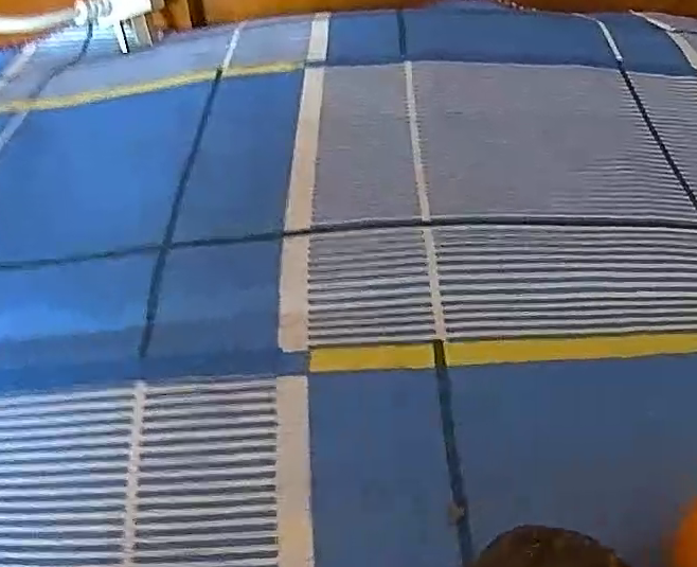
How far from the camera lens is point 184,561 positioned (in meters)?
0.131

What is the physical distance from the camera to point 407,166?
21.8 cm

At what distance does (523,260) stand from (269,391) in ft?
0.269

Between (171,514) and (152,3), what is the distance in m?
0.264

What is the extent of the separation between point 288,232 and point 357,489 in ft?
0.285

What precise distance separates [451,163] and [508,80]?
65 mm

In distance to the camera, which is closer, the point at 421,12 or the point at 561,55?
the point at 561,55

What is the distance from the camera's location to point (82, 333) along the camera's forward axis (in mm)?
178

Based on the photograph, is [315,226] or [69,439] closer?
[69,439]

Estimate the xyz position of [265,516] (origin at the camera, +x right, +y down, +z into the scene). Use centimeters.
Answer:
(-2.0, 5.0, 13.8)

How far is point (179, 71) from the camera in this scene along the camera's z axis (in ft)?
0.919

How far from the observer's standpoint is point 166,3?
13.02 inches

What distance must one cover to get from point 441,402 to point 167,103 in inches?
7.08

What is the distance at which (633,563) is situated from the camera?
0.400 ft

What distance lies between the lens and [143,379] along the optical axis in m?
0.165

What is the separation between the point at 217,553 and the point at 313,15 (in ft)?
0.872

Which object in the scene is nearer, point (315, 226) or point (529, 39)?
point (315, 226)

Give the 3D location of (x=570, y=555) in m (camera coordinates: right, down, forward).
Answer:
(0.038, 0.047, 0.101)

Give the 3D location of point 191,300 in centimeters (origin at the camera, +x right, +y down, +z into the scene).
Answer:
(-4.5, 0.3, 18.3)

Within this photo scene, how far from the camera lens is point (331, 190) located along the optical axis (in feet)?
0.694

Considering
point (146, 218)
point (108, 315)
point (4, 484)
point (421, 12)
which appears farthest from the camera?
point (421, 12)

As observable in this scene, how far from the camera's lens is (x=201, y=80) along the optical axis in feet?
0.893

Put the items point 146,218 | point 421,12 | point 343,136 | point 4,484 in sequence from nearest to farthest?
point 4,484 → point 146,218 → point 343,136 → point 421,12
